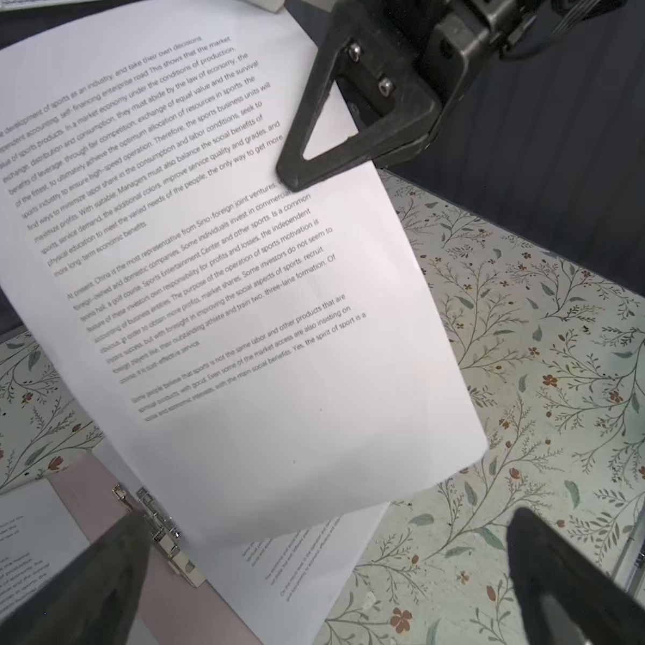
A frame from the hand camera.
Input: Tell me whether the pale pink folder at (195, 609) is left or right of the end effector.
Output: Left, as far as I can tell.
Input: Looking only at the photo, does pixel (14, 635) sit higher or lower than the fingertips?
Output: Pixel (14, 635) is lower in the photo.
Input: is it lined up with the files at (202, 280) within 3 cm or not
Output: no
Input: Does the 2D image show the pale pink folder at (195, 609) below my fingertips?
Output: Yes.
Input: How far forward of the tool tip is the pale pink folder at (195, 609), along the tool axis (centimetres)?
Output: Estimated 12.4 cm.
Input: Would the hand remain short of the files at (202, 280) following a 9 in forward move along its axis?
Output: no
